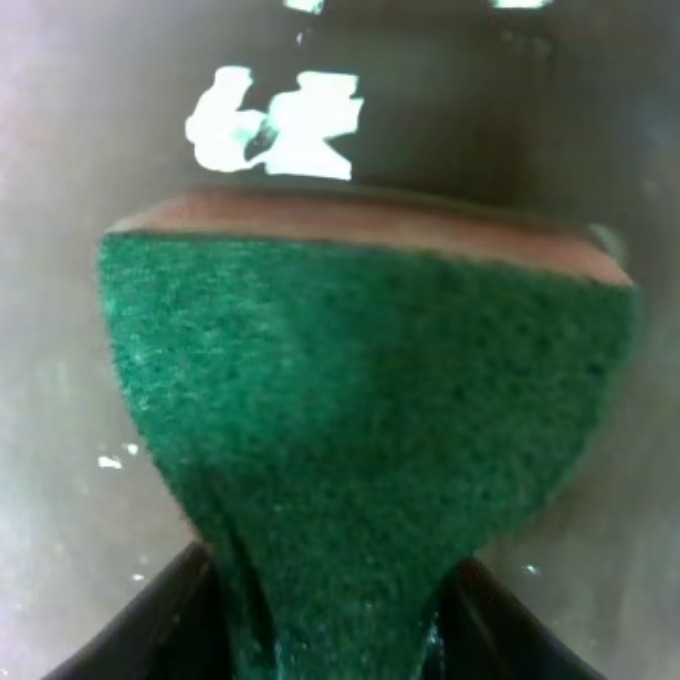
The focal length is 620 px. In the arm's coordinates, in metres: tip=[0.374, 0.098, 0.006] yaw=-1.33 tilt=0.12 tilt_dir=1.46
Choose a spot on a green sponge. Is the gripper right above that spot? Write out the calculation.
Green sponge: at (365, 384)
Going straight down, the gripper lands at: (323, 562)
Gap right in the picture ≈ 0.005 m
Gap up in the picture ≈ 0.039 m
Picture right, in the arm's axes = (cos(yaw), sin(yaw)) = (cos(-1.33), sin(-1.33)) = (0.238, -0.971)
Picture up, in the arm's axes = (-sin(yaw), cos(yaw)) = (0.971, 0.238)
Move = gap right · picture right + gap up · picture up = 0.005 · (0.238, -0.971) + 0.039 · (0.971, 0.238) = (0.039, 0.004) m
Goal = tip + move = (0.374, 0.098) + (0.039, 0.004) = (0.413, 0.102) m
Length of the move = √(0.039² + 0.004²) = 0.039 m
Lined up (within 0.02 m)? 0.039 ≥ 0.02, so no
